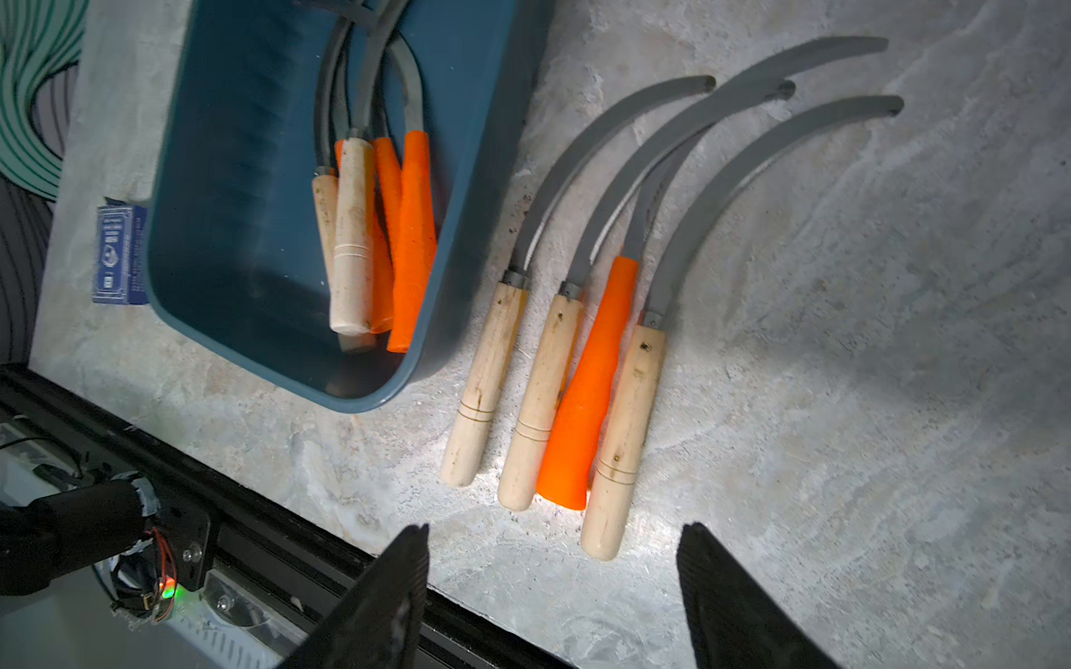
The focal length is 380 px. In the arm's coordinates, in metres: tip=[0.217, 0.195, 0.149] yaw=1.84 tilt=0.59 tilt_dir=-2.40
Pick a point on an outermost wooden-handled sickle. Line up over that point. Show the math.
Outermost wooden-handled sickle: at (637, 386)
Spot straight below the gripper: (611, 440)
Error right in the image ≈ 0.014 m
Error up in the image ≈ 0.029 m
Image right, in the arm's axes = (cos(yaw), sin(yaw)) = (cos(1.84), sin(1.84)) = (-0.266, 0.964)
Image up, in the arm's axes = (-sin(yaw), cos(yaw)) = (-0.964, -0.266)
Move = error right × image right + error up × image up = 0.014 × (-0.266, 0.964) + 0.029 × (-0.964, -0.266) = (-0.032, 0.006) m
New position = tip + move = (0.217, 0.195) + (-0.032, 0.006) = (0.185, 0.201) m
Length of the move = √((-0.032)² + 0.006²) = 0.033 m
Lined up to begin with (within 0.02 m)? 0.033 ≥ 0.02, so no
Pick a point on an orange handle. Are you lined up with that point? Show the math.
Orange handle: at (585, 402)
Spot straight below the gripper: (611, 440)
Error right in the image ≈ -0.017 m
Error up in the image ≈ 0.019 m
Image right, in the arm's axes = (cos(yaw), sin(yaw)) = (cos(1.84), sin(1.84)) = (-0.266, 0.964)
Image up, in the arm's axes = (-sin(yaw), cos(yaw)) = (-0.964, -0.266)
Move = error right × image right + error up × image up = -0.017 × (-0.266, 0.964) + 0.019 × (-0.964, -0.266) = (-0.014, -0.021) m
New position = tip + move = (0.217, 0.195) + (-0.014, -0.021) = (0.203, 0.174) m
Length of the move = √((-0.014)² + (-0.021)²) = 0.025 m
Lined up (within 0.02 m)? 0.025 ≥ 0.02, so no
